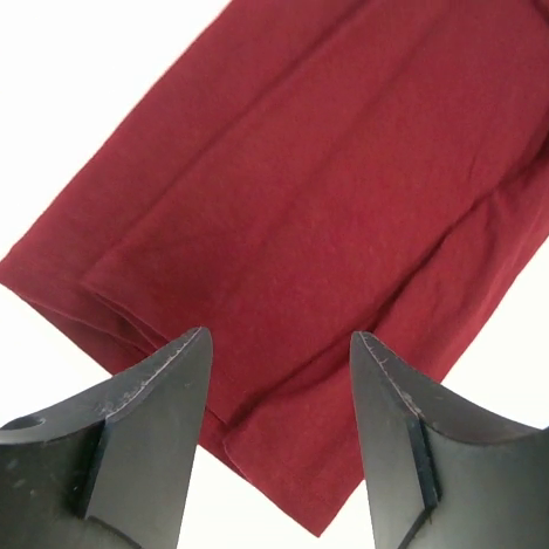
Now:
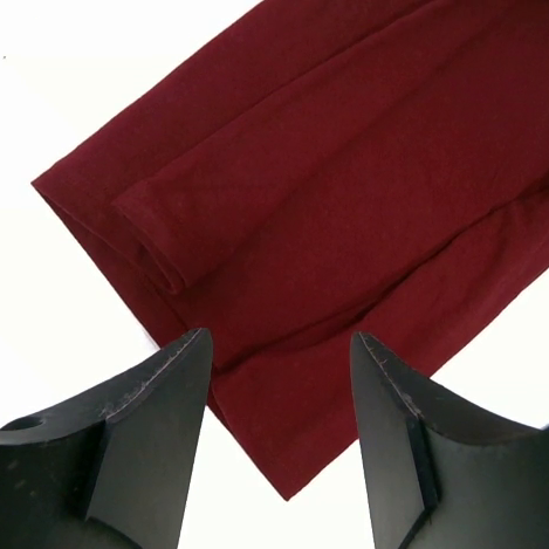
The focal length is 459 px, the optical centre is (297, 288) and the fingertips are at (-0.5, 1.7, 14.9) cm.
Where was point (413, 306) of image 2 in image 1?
[413, 319]
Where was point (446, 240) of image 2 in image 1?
[435, 243]
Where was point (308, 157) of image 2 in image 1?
[281, 187]
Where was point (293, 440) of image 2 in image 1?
[314, 477]
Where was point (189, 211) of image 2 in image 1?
[165, 271]
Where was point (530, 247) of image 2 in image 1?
[520, 237]
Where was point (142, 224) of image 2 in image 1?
[117, 298]
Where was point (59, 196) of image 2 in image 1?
[21, 284]
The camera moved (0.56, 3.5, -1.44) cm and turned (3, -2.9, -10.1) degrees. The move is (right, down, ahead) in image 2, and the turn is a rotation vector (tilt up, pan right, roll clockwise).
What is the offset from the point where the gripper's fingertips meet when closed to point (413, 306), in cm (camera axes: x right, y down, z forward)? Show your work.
Same point in image 1: (413, 319)
Lens distortion: small
With the camera's turn undone = (413, 319) rotated by (-3, 2.9, 10.1) degrees = (429, 366)
Parallax in y = 366 − 306 = 60 px
Pixels from centre = 366 − 288 = 78 px
Depth = (focal length × move down − pixels from centre × move ahead) ÷ parallax = (459 × 3.5 − 78 × (-1.44)) ÷ 60 = (1606.5 − (-112.32)) ÷ 60 = 1718.82 ÷ 60 = 28.6 cm
Right of the camera = (x − centre x) × depth ÷ focal length = (413 − 297) × 28.6 ÷ 459 = 7.2 cm
Down from the camera = (y − centre y) × depth ÷ focal length = (306 − 288) × 28.6 ÷ 459 = 1.1 cm
Offset = (right, down, depth) − fingertips = (7.2, 1.1, 28.6) − (-0.5, 1.7, 14.9) = (7.7, -0.6, 13.7) cm
Between the fingers? no
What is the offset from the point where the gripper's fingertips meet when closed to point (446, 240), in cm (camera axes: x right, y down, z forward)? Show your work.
Same point in image 1: (435, 243)
Lens distortion: small
With the camera's turn undone = (435, 243) rotated by (-3, 2.9, 10.1) degrees = (464, 294)
Parallax in y = 294 − 240 = 54 px
Pixels from centre = 294 − 288 = 6 px
Depth = (focal length × move down − pixels from centre × move ahead) ÷ parallax = (459 × 3.5 − 6 × (-1.44)) ÷ 54 = (1606.5 − (-8.64)) ÷ 54 = 1615.14 ÷ 54 = 29.9 cm
Right of the camera = (x − centre x) × depth ÷ focal length = (446 − 297) × 29.9 ÷ 459 = 9.7 cm
Down from the camera = (y − centre y) × depth ÷ focal length = (240 − 288) × 29.9 ÷ 459 = -3.1 cm
Offset = (right, down, depth) − fingertips = (9.7, -3.1, 29.9) − (-0.5, 1.7, 14.9) = (10.2, -4.8, 15.0) cm
Between the fingers? no
